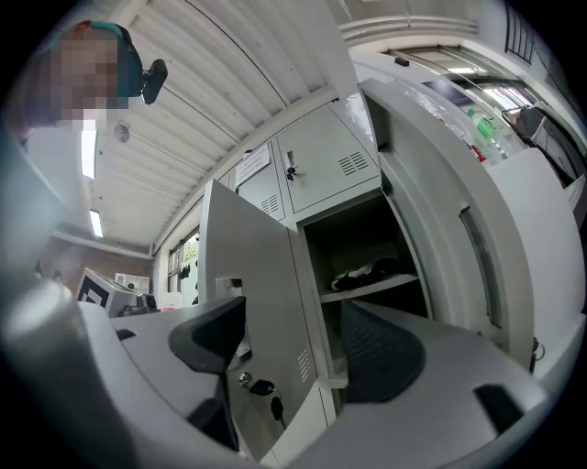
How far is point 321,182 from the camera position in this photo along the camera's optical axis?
1.260ft

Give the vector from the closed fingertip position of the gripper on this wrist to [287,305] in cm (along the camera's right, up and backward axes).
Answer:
(-0.5, -9.7, -15.3)

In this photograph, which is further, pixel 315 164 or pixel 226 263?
pixel 315 164

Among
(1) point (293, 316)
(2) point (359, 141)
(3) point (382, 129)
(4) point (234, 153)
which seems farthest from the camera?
(4) point (234, 153)

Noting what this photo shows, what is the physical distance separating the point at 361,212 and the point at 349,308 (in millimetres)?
379

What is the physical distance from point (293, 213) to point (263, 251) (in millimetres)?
185

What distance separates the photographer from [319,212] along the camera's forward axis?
37.0 cm

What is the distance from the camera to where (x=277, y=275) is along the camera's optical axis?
0.267 meters

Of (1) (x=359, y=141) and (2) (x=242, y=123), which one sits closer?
(1) (x=359, y=141)

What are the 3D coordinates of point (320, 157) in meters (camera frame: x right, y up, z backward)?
(0.086, 0.238, -0.408)

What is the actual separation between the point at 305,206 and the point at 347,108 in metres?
0.445

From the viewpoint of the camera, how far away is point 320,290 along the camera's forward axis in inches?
13.98

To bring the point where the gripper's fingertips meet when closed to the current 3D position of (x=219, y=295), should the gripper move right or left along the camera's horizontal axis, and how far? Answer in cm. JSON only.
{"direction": "left", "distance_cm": 8.0}

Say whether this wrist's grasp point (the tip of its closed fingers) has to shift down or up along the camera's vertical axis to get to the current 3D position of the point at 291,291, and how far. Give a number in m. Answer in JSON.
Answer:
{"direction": "down", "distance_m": 0.080}

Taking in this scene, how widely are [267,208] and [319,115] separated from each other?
1.435 feet

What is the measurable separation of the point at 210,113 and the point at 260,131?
60.4cm

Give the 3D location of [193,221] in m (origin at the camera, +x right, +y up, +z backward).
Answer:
(-1.910, 0.194, -2.297)

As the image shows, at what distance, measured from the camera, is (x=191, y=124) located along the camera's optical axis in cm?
110.0

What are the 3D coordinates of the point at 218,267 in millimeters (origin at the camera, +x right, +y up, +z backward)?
(-90, -43, -153)

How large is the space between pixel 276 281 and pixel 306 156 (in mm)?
405

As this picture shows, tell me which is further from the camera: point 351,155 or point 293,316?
point 351,155

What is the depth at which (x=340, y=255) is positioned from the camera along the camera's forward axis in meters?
0.640

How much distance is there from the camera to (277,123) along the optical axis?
1.240 m

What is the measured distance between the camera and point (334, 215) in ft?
1.249

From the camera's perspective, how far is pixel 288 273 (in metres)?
0.312

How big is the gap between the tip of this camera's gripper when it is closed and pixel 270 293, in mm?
135

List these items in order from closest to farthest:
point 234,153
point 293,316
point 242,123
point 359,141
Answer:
point 293,316, point 359,141, point 242,123, point 234,153
